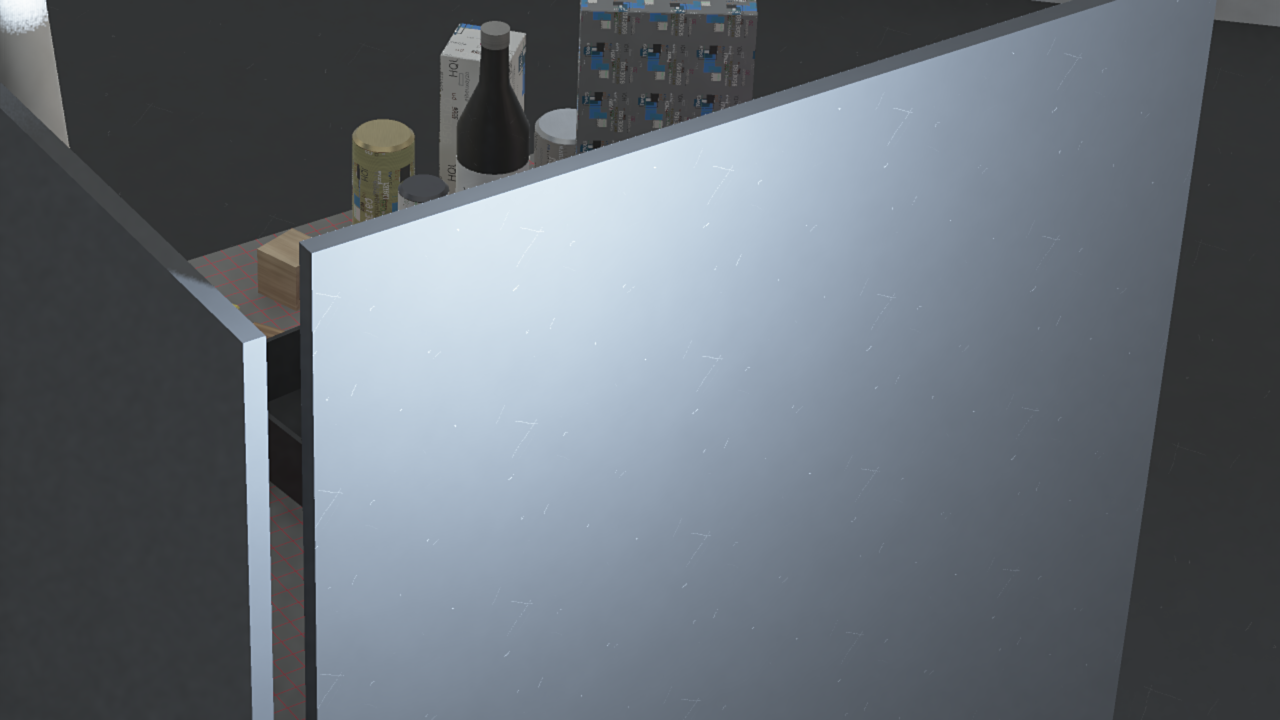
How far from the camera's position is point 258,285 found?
151.00 inches

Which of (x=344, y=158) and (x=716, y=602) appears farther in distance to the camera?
(x=344, y=158)

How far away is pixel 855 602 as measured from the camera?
3448mm

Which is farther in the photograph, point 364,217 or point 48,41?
point 364,217

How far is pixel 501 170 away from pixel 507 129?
4.5 cm

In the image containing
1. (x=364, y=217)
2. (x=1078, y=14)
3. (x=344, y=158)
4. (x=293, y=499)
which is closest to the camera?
(x=1078, y=14)

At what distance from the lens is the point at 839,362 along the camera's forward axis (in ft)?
10.715

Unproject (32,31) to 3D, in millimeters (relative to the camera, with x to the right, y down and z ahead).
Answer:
(-554, -300, 3334)

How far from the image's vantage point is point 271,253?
3804mm

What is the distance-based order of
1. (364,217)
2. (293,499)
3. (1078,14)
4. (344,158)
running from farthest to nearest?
(344,158), (364,217), (293,499), (1078,14)

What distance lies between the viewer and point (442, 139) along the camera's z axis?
12.905 feet

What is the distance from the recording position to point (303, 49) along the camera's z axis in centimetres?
602.1

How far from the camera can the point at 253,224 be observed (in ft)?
18.253

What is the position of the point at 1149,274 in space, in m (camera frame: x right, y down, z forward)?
(0.483, -0.081, 3.462)

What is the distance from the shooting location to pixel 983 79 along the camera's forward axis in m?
3.192

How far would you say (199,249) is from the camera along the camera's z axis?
5.498m

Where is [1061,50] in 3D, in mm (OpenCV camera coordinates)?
(373, -274, 3233)

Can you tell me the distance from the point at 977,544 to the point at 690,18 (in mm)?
624

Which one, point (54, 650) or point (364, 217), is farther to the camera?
point (364, 217)

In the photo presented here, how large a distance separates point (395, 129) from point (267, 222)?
5.596 ft

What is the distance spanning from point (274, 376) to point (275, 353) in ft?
0.089

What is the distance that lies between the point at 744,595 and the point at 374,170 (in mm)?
769

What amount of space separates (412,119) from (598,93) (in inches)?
83.20
